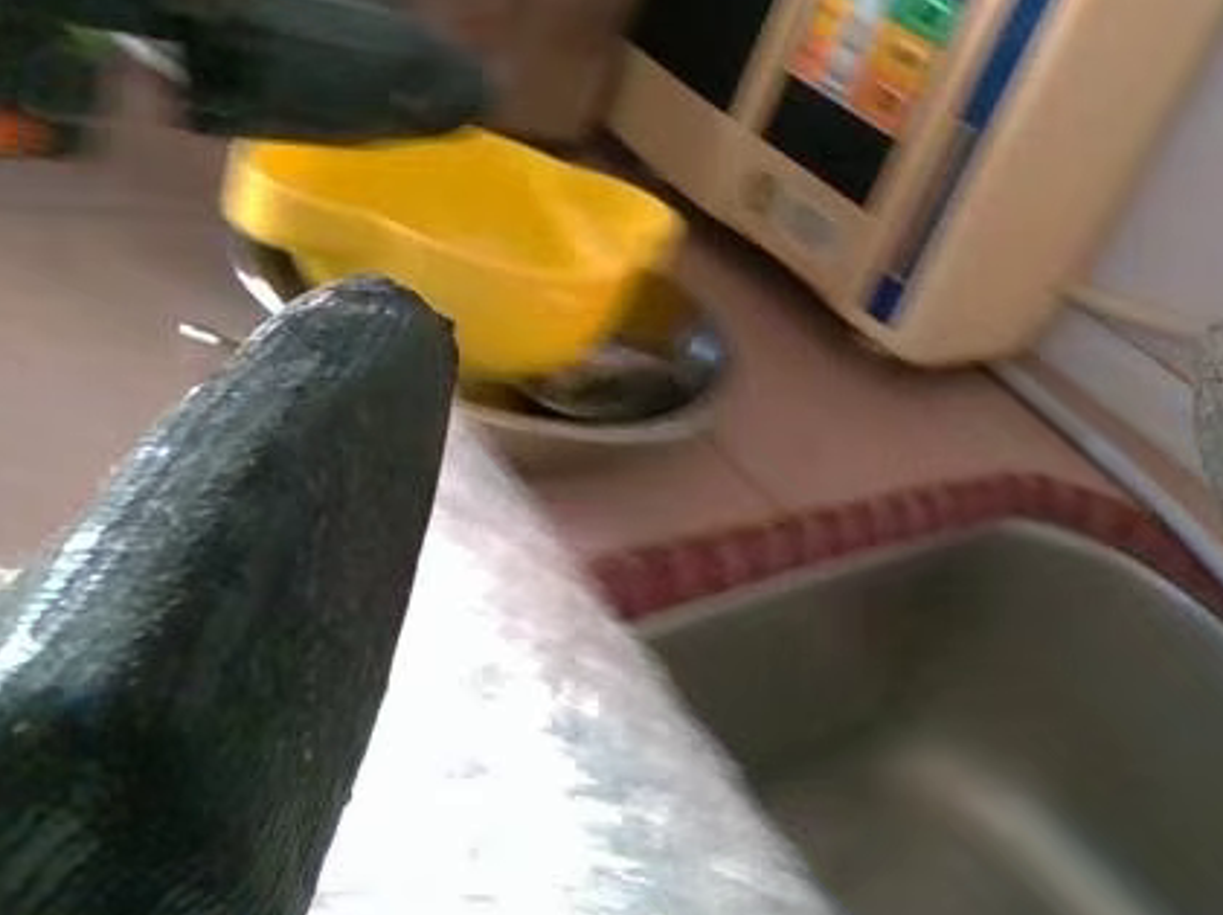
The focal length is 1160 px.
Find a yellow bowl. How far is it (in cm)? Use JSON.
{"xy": [486, 262], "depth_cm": 32.6}
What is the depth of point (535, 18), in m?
0.525
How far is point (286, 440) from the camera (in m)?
0.069
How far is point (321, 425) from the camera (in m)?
0.072
